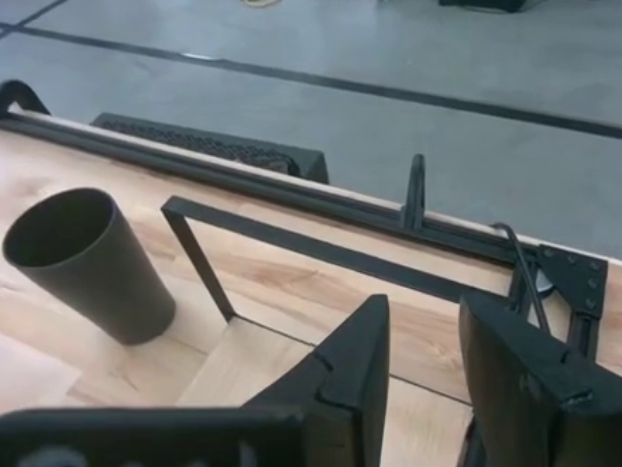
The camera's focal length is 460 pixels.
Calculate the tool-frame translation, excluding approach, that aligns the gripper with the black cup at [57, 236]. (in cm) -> Move 26.7 cm to the left and 7.5 cm down.
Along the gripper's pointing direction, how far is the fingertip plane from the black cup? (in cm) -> The black cup: 23.9 cm.
